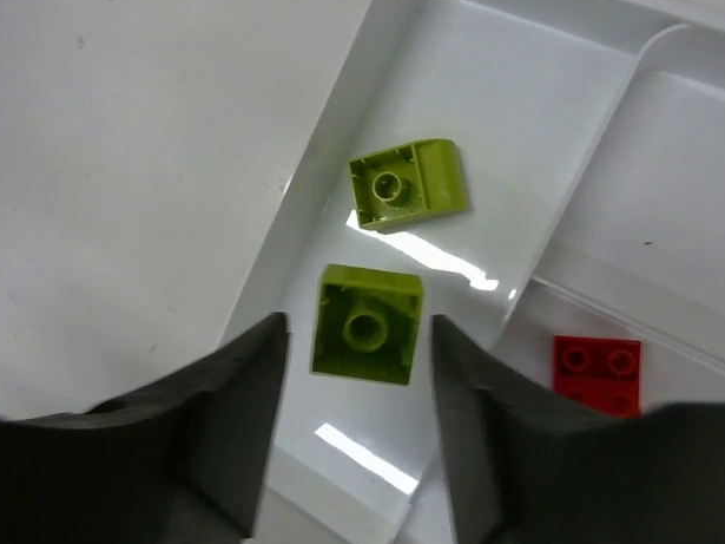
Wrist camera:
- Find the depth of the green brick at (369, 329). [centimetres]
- 14.2 centimetres.
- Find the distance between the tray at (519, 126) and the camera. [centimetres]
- 20.5 centimetres.
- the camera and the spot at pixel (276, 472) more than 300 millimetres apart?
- No.
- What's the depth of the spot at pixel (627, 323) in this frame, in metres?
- 0.190 metres.
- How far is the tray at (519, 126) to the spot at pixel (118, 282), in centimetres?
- 24.0 centimetres.
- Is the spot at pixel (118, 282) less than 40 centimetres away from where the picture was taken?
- Yes.
